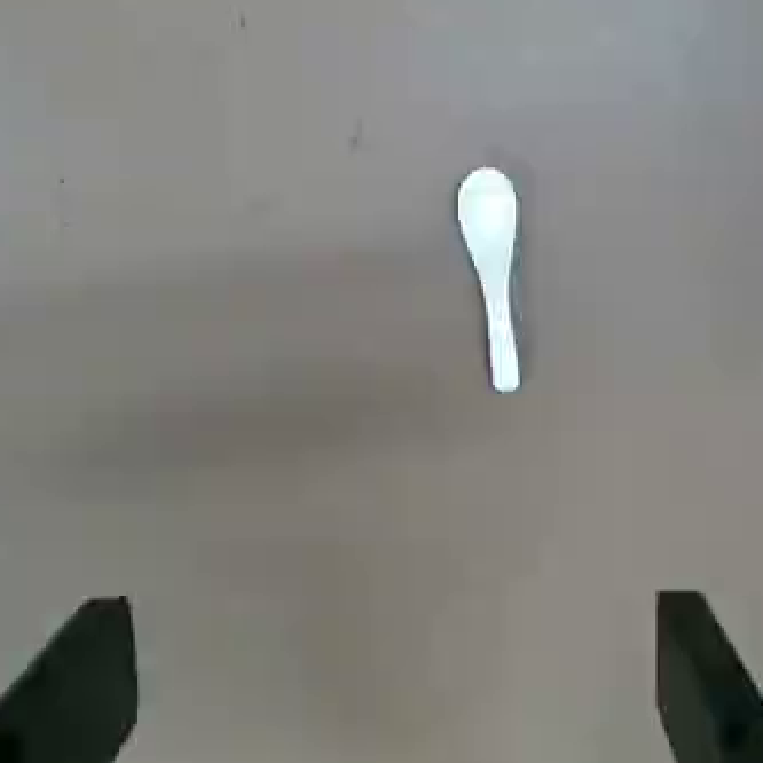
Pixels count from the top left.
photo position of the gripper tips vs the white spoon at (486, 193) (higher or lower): lower
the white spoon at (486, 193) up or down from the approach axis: up
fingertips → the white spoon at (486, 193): 16.5 inches
